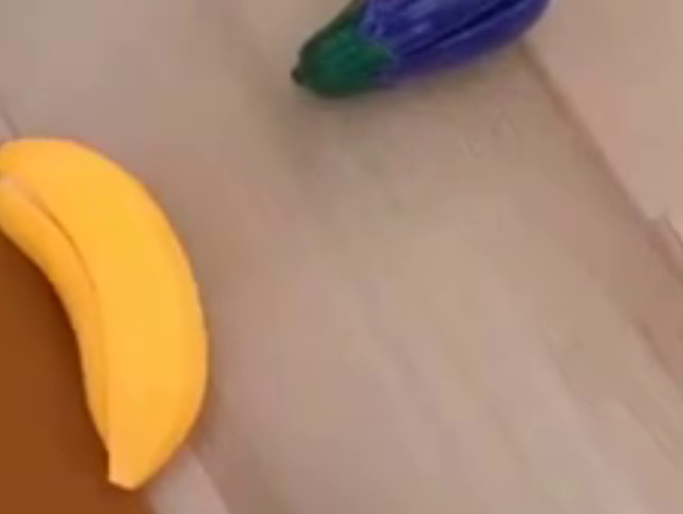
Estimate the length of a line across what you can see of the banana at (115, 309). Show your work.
Real span ≈ 8.8 cm
Endpoints: (22, 140), (186, 436)
Span in pixels = √((186 − 22)² + (436 − 140)²) = 338 px
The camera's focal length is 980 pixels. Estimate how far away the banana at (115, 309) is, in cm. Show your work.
Distance from the camera = focal length × real span / span in pixels = 980 × 8.8 / 338 = 25.5 cm
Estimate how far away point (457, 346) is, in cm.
26.7
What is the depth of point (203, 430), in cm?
26.5
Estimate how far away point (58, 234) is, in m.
0.245
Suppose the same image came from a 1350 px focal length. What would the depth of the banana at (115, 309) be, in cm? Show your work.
Distance from the camera = focal length × real span / span in pixels = 1350 × 8.8 / 338 = 35.1 cm
